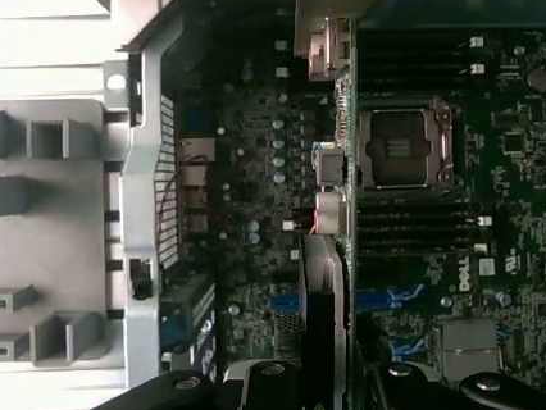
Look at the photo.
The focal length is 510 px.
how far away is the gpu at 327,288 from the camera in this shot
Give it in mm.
138 mm
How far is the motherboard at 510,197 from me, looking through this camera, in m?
0.384 m
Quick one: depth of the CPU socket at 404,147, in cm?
38.2 cm
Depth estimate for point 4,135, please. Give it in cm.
41.1 cm
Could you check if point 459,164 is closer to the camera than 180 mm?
no
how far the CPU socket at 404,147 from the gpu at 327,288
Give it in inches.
10.5 in
